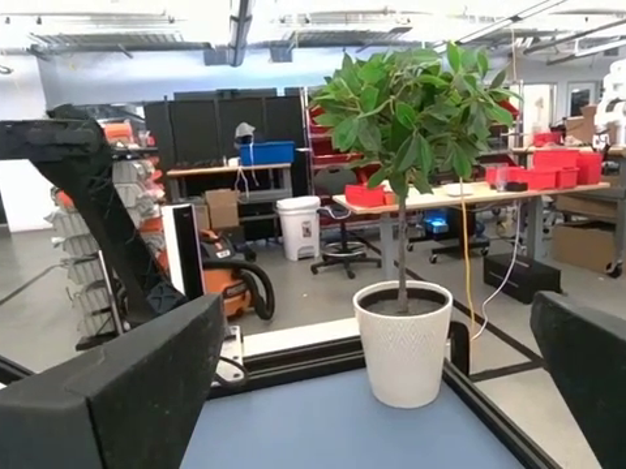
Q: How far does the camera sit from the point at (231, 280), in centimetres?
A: The point at (231, 280) sits about 266.8 cm away.
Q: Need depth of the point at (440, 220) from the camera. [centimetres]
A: I'd estimate 357.4 cm.
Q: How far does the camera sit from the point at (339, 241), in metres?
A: About 3.819 m.
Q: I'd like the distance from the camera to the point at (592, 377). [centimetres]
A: Depth: 8.1 cm.
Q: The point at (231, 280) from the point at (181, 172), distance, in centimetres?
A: Just about 138.9 cm.
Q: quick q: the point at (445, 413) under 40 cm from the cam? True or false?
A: False
